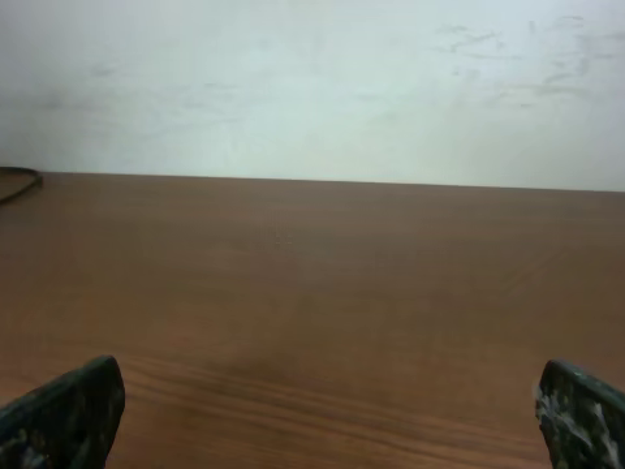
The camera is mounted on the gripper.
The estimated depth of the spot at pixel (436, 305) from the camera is 38.3 centimetres.
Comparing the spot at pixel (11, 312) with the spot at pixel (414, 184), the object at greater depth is the spot at pixel (414, 184).
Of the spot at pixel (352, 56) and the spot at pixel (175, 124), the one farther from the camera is the spot at pixel (175, 124).
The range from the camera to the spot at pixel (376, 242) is 48.9 centimetres.
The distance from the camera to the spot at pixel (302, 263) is 46.4 centimetres.
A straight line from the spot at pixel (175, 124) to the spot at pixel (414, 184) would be 39.0 centimetres long.
